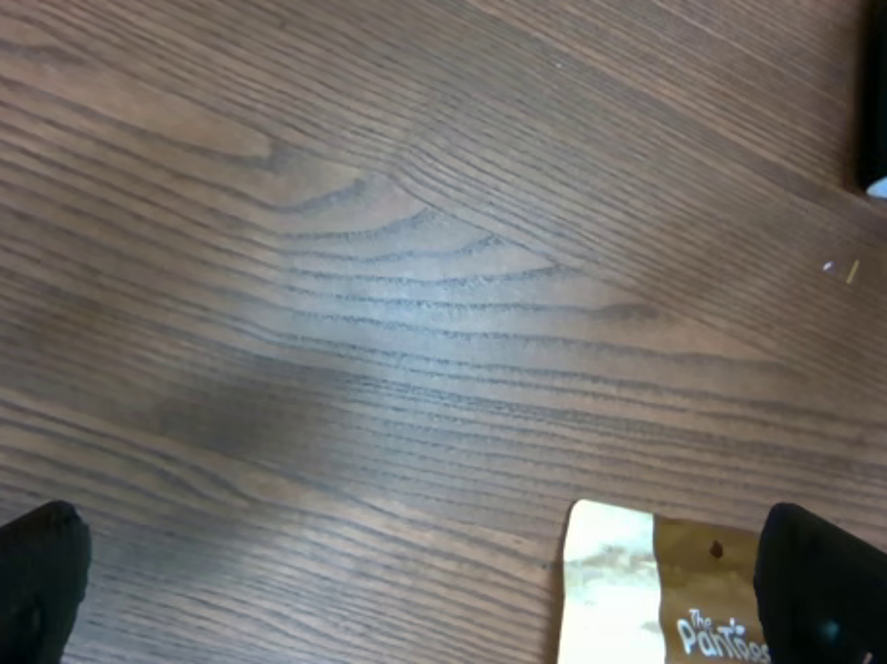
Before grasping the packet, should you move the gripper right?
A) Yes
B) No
A) Yes

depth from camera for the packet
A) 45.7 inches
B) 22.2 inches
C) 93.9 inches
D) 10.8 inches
D) 10.8 inches

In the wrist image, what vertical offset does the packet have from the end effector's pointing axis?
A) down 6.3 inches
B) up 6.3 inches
A) down 6.3 inches

